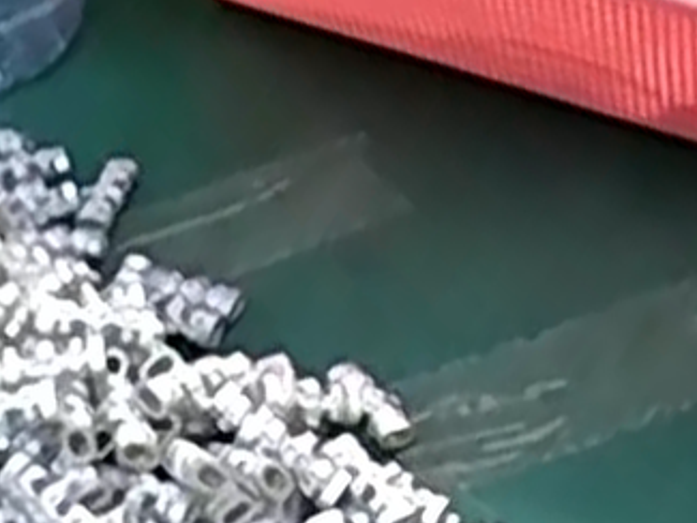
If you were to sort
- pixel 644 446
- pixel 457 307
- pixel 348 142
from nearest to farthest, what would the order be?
pixel 644 446 → pixel 457 307 → pixel 348 142

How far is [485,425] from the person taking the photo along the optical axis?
0.421 m

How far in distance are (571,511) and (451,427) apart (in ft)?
0.137

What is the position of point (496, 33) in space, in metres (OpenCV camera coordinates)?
(0.048, -0.074, 0.492)

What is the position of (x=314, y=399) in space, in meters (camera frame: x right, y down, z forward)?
(-0.009, 0.036, 0.410)

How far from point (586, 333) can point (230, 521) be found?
12.0 cm

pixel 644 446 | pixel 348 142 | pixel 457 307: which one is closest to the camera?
pixel 644 446

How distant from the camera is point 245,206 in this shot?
493 mm

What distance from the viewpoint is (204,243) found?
0.482 metres

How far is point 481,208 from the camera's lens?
18.94 inches

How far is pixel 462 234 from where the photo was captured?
0.476 m

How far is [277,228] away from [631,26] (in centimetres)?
12.8

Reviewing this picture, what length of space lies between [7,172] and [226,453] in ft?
0.507

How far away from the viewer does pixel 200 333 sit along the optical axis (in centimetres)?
44.7

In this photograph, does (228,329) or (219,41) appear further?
(219,41)

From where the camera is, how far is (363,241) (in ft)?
1.572

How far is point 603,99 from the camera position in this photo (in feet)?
1.624

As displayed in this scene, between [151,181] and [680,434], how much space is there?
194 mm

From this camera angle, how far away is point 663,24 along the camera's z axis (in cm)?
43.6

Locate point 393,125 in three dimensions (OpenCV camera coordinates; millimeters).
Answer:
(15, -46, 514)

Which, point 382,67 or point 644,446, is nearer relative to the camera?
point 644,446

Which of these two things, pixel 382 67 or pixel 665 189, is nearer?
pixel 665 189

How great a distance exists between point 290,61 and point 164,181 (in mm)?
72
